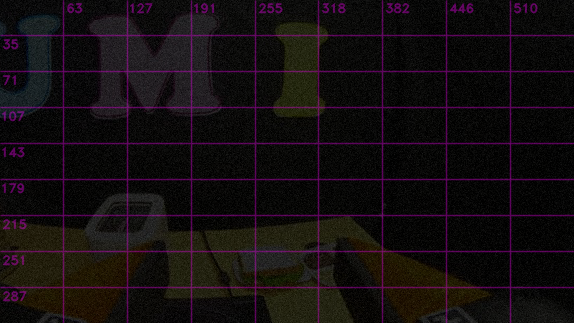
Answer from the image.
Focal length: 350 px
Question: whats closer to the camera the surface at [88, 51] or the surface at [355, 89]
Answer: The surface at [88, 51] sits closer.

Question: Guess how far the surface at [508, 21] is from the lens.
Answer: Maybe 701 millimeters.

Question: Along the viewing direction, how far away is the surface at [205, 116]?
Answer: The camera is 886 millimeters from the surface at [205, 116].

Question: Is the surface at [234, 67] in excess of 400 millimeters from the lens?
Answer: yep

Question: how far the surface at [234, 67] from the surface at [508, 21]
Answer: That's roughly 795 millimeters.

